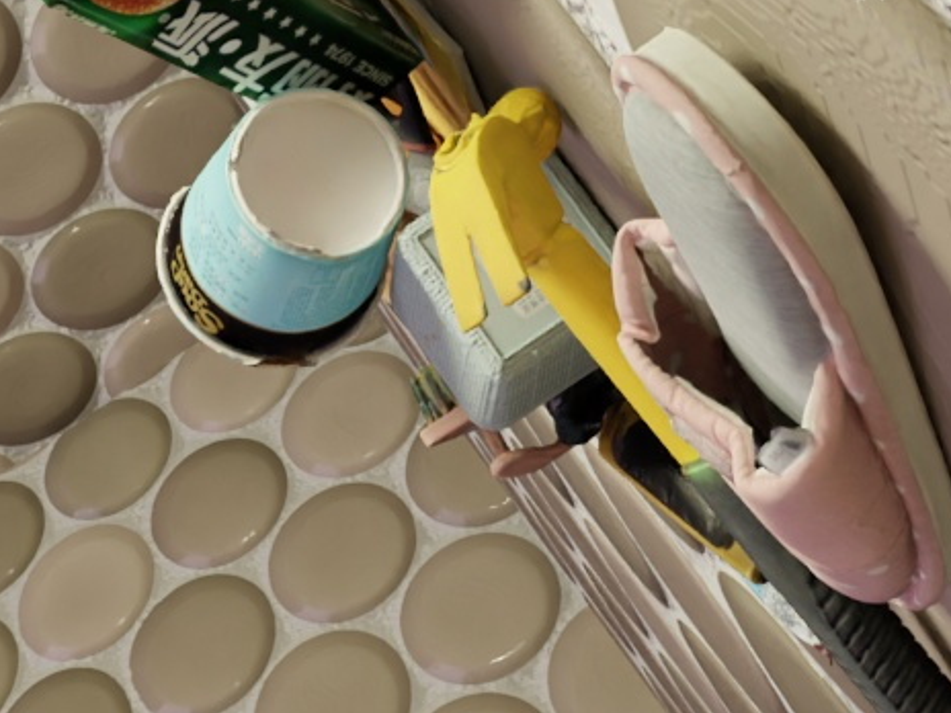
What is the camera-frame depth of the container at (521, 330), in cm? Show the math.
Edge pixels: (420, 357), (613, 228)
True size across the line of sight ≈ 10.2 cm
Size in the image = √((613 − 420)² + (357 − 228)²) = 232 px
Focal length ≈ 1880 px
Distance from the camera = focal length × true size ÷ size in the image = 1880 × 10.2 ÷ 232 = 82.7 cm
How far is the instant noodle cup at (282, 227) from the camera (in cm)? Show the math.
Edge pixels: (286, 92), (286, 364)
True size across the line of sight ≈ 12.1 cm
Size in the image = 364 − 92 = 272 px
Distance from the camera = focal length × true size ÷ size in the image = 1880 × 12.1 ÷ 272 = 83.6 cm
